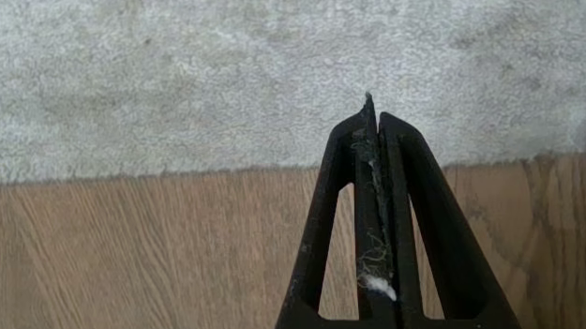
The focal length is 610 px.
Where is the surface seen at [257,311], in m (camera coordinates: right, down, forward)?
(-0.033, 0.140, 0.570)

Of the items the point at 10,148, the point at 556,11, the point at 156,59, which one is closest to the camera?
the point at 556,11

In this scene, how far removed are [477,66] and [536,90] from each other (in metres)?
0.049

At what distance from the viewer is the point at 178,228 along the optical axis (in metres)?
0.537

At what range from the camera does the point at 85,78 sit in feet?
1.560

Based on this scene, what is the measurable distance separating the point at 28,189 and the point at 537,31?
1.431 feet

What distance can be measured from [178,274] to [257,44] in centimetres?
23.1

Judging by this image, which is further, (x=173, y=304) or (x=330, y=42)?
(x=173, y=304)

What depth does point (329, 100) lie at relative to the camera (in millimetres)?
465

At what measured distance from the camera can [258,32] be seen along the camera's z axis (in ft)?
1.474

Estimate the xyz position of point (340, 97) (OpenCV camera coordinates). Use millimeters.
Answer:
(37, -50, 464)

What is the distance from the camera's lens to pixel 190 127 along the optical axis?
48.5 cm

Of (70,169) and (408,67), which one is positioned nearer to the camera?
(408,67)

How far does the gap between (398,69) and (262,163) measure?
0.133 m

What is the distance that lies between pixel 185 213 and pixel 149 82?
0.121 metres

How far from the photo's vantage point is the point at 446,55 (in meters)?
0.441

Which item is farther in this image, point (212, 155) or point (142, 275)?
point (142, 275)

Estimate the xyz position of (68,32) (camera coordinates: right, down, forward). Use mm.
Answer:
(-168, -99, 461)

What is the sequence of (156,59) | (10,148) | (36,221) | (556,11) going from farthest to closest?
(36,221), (10,148), (156,59), (556,11)

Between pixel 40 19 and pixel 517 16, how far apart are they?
0.350 metres

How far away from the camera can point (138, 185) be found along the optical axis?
1.707ft

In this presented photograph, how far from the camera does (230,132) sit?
484mm

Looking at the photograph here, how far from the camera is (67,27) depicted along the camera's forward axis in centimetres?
46.0
